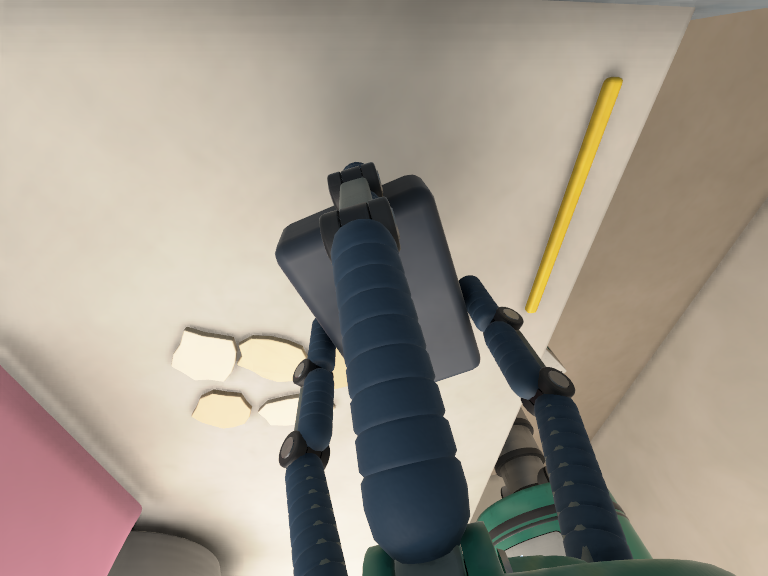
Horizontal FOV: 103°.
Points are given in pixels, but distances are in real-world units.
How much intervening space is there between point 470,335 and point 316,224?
0.11m

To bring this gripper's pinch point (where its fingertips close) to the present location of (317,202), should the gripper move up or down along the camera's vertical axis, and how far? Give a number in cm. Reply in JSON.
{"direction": "up", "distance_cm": 6.6}

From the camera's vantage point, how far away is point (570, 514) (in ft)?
0.29

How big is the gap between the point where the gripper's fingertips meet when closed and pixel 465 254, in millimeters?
152

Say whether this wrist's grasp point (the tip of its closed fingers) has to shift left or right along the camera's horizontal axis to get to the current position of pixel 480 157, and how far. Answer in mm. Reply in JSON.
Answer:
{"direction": "right", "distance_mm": 78}

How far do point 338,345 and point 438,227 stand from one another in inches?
3.40

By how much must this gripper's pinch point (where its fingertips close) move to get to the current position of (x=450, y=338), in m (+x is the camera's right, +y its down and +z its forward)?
(0.038, 0.036, 0.005)

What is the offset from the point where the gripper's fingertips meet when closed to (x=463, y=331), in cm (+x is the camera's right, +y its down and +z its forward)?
(4.5, 3.1, 0.3)

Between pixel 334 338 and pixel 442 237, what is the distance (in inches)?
3.17

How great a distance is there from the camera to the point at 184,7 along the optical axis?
7.25 inches

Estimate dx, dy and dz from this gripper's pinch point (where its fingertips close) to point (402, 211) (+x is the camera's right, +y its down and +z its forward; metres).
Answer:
(0.007, -0.027, -0.042)

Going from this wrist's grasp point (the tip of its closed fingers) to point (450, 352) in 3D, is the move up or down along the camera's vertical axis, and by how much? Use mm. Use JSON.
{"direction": "down", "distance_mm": 45}

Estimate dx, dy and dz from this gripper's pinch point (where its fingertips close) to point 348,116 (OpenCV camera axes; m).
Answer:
(-0.027, -0.120, 0.049)

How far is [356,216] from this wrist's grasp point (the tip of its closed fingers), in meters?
0.10

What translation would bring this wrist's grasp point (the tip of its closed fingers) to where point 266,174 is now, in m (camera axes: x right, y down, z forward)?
(-0.094, -0.083, 0.066)

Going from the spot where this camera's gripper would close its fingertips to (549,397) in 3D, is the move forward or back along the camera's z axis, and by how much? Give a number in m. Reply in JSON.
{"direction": "back", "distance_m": 0.054}

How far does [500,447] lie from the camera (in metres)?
0.53

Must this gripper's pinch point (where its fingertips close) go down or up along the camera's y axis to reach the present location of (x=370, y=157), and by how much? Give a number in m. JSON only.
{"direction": "up", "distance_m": 0.097}

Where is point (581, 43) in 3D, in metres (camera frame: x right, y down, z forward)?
(0.138, -0.171, 0.215)

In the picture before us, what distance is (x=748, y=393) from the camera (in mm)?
1308
